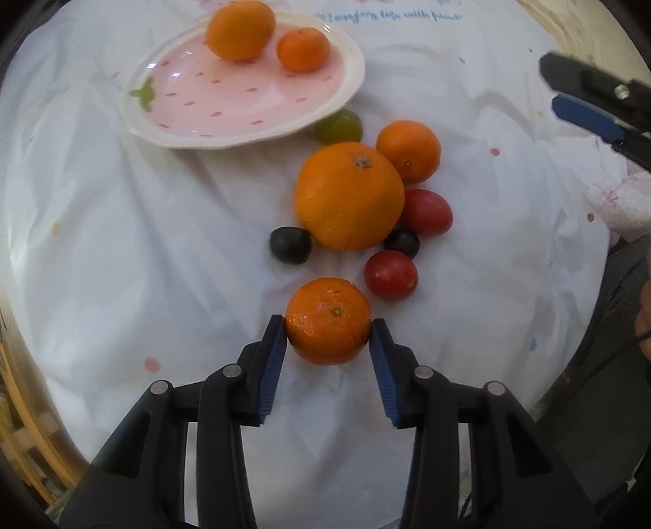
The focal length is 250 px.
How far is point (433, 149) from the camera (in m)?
0.143
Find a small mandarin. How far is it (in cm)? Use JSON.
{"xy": [328, 321], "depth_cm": 10.4}
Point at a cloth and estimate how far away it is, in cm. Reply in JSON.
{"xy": [121, 245], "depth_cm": 11.5}
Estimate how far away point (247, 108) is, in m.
0.157
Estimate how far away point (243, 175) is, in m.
0.148
